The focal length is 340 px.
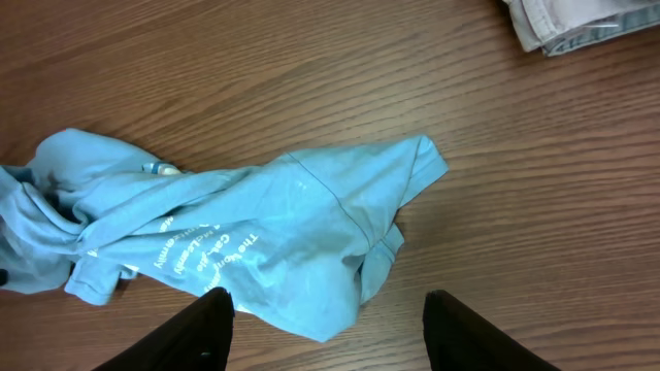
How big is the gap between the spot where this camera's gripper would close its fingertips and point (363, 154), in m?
0.229

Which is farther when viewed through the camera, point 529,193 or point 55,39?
point 55,39

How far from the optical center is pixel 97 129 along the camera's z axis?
15.39 inches

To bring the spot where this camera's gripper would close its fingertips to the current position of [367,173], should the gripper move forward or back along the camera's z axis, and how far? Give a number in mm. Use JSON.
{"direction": "forward", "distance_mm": 214}

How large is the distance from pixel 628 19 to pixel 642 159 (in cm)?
11.3

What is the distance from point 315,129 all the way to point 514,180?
0.622 ft

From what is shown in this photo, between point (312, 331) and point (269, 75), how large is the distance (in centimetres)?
25.4

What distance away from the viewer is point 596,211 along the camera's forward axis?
0.927ft

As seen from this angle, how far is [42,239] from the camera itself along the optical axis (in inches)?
13.49

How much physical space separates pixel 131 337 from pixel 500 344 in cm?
44.0

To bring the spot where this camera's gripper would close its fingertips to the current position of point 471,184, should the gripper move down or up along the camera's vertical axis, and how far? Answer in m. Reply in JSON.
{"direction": "up", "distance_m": 0.034}

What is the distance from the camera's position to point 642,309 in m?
0.277

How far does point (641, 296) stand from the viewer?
277 mm

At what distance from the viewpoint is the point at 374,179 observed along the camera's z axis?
0.308 metres

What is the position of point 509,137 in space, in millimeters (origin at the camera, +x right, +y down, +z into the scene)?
(163, -41, 296)

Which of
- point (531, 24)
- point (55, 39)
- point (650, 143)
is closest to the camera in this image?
point (531, 24)

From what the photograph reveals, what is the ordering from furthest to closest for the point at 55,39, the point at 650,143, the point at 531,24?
the point at 55,39 → the point at 650,143 → the point at 531,24

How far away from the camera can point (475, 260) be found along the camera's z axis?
0.997 ft

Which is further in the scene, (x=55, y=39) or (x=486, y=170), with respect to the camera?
(x=55, y=39)

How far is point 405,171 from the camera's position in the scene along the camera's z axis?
30.3cm

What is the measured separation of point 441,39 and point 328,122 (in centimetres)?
12.9

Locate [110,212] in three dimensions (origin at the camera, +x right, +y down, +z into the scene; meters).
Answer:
(-0.218, 0.029, 0.335)

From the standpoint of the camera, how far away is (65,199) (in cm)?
35.2

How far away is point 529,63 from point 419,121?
0.106m

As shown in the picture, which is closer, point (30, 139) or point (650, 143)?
point (650, 143)

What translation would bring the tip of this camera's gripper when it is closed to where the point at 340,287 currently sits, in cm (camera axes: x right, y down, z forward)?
(1.2, 5.7, 20.5)

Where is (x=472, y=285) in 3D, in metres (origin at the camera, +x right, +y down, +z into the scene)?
(0.133, 0.093, 0.305)
